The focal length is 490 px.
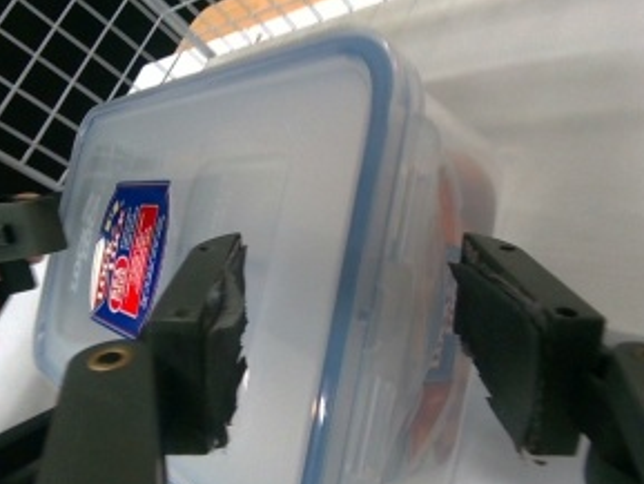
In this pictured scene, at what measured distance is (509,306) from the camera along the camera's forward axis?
0.256ft

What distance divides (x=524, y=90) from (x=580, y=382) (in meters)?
0.156

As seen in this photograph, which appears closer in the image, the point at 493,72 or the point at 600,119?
the point at 600,119

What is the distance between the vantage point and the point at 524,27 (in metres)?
0.210

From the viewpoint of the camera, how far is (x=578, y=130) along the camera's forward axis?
0.173 m

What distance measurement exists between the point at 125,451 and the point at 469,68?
0.215 metres

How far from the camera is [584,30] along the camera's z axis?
19.1 centimetres

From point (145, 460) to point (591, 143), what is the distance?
0.172 metres

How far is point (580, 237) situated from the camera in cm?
15.5

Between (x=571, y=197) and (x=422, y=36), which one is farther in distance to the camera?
(x=422, y=36)

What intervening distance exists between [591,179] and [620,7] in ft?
0.249

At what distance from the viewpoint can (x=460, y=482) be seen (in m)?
0.148

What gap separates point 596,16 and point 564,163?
0.068 m

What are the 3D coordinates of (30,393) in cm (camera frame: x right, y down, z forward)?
(-21.4, 11.1, 34.7)

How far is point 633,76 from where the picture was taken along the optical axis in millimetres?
170

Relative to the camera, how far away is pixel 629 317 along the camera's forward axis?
0.139 metres

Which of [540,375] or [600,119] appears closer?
[540,375]

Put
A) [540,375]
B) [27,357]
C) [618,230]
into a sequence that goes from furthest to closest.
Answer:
[27,357] → [618,230] → [540,375]

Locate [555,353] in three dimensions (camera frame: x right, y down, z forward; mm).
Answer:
(33, 16, 69)

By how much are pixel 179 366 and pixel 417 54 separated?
22.0cm

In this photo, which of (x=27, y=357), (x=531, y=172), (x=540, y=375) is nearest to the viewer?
(x=540, y=375)

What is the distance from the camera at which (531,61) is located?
0.200m

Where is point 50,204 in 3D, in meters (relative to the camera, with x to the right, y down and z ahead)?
(-0.119, -0.017, 0.208)
